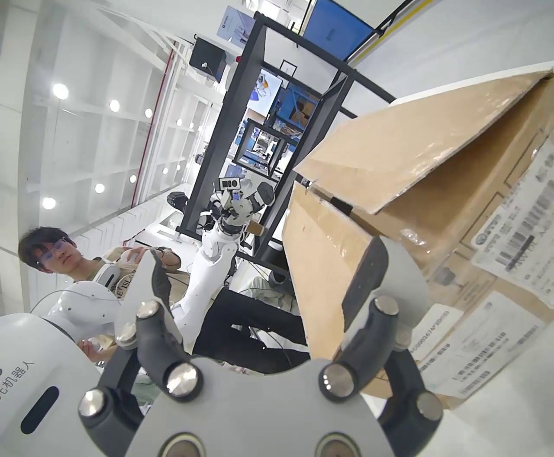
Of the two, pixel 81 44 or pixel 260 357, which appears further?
pixel 81 44

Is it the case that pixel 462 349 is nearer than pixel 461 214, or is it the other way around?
pixel 461 214

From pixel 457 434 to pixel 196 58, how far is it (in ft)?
14.015

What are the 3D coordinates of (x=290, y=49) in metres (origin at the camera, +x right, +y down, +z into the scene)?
(0.295, -2.632, 2.840)

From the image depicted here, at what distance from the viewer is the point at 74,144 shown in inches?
125.25

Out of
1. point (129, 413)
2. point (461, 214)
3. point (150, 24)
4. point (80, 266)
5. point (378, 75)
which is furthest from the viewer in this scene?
point (150, 24)

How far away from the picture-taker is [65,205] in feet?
11.507

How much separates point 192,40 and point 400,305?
4.204m

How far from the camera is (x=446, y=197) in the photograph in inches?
4.76

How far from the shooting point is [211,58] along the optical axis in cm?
306.5

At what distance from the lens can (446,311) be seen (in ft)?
0.429

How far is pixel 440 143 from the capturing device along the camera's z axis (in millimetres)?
107

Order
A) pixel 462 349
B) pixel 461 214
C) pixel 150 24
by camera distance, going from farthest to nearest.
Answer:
pixel 150 24
pixel 462 349
pixel 461 214

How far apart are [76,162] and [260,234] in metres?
4.181

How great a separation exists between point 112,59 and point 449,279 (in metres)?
4.877

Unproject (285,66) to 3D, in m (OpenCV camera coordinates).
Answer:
(0.218, -2.304, 2.795)

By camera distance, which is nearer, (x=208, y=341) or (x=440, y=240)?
(x=440, y=240)

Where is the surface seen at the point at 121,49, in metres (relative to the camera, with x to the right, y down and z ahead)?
(-2.440, -2.983, 3.112)

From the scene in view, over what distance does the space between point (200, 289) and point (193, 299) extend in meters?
0.039

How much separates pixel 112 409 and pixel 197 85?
18.753 ft

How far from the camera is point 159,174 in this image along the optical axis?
206.37 inches

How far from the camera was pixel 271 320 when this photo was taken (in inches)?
42.68

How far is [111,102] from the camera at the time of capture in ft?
11.364
